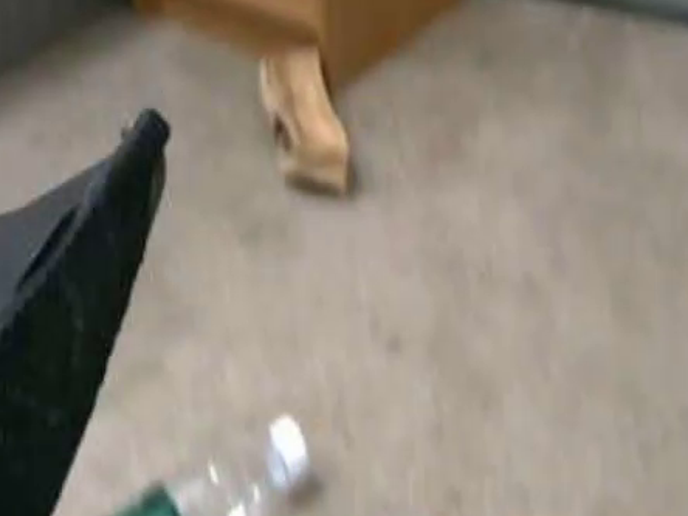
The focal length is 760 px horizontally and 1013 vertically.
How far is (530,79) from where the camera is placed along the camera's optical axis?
914mm

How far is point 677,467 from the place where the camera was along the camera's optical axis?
501 millimetres

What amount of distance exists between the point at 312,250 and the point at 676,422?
34.0 cm

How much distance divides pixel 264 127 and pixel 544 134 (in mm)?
321

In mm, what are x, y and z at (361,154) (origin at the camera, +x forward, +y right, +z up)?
(826, 21, 85)

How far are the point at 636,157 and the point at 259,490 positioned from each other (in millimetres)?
489

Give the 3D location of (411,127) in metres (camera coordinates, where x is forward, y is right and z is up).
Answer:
(0.860, 0.079, 0.111)

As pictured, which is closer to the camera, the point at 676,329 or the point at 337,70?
the point at 676,329

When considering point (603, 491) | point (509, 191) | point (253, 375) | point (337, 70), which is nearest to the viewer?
point (603, 491)

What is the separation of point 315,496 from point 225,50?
2.063 ft

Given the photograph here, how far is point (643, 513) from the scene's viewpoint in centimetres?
48.2

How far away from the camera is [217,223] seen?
760 millimetres

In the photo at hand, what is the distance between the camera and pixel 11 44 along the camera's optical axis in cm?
104.4

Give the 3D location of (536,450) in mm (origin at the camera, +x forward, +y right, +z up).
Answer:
(526, 136, -101)

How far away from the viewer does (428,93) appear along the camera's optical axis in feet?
2.99

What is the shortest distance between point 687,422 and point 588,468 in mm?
83

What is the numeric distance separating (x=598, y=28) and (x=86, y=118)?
668 millimetres

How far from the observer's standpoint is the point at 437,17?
106.5cm

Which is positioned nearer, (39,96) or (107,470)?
(107,470)

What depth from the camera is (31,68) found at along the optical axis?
1.05m

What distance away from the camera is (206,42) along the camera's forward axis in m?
1.06

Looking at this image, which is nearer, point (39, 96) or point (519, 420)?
point (519, 420)

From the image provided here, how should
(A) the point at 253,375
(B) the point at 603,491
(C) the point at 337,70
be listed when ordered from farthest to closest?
(C) the point at 337,70, (A) the point at 253,375, (B) the point at 603,491
